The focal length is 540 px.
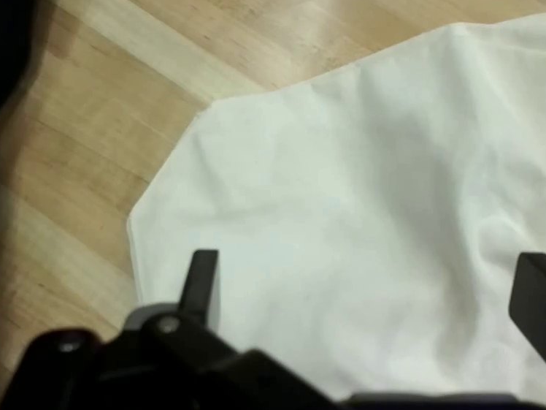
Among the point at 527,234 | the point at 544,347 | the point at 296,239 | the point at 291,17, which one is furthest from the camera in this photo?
the point at 291,17

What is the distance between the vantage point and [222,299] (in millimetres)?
281

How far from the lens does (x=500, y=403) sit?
0.094 m

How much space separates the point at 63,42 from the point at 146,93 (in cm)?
6.0

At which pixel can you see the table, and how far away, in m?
(95, 133), 0.311 m

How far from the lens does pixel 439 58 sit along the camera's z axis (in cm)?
27.2

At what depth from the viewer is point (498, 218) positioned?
257 mm

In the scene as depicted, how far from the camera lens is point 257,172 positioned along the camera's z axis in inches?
11.70

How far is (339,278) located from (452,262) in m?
0.057

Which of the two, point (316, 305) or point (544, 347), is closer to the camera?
point (544, 347)

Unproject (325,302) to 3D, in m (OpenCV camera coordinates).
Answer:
(0.027, 0.050, 0.274)

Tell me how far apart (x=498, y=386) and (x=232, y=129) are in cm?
19.1

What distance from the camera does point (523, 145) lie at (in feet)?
0.829

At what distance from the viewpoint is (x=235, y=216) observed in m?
0.294

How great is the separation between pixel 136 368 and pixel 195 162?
19.9 cm

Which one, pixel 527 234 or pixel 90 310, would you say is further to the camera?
pixel 90 310

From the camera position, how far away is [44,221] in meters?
0.305

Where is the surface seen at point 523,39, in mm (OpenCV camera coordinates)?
(126, -83, 272)
